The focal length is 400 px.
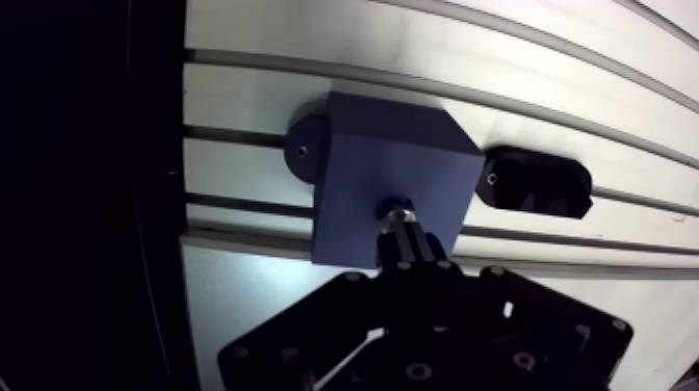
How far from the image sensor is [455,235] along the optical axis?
0.20 m

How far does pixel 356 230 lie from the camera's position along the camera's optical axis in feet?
0.66

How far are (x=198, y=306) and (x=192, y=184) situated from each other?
0.349 feet

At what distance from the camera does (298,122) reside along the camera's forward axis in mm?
240

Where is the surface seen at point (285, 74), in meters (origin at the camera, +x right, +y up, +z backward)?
(-0.029, 0.074, -0.227)

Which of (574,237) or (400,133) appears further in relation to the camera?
(574,237)

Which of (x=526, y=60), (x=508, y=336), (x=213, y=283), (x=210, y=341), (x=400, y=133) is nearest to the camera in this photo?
(x=508, y=336)

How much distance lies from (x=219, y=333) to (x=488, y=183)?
0.25 meters

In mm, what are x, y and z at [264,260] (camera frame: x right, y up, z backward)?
(-50, -44, -282)

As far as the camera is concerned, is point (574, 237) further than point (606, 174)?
Yes

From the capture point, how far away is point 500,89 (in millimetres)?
233

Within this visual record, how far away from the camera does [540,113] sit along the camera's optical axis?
0.815 ft

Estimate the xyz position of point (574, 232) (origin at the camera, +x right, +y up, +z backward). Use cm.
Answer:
(20.4, -2.8, -29.5)

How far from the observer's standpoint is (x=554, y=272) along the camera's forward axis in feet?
1.01

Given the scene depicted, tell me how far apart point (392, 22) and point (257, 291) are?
0.699ft

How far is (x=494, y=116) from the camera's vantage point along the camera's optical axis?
0.798ft

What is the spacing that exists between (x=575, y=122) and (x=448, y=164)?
147mm

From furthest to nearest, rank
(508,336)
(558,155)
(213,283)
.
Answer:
1. (213,283)
2. (558,155)
3. (508,336)

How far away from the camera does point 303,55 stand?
221 millimetres

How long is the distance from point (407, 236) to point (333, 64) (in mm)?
123

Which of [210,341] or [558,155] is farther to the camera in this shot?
[210,341]

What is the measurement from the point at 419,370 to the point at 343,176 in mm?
115

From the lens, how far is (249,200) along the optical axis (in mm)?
276
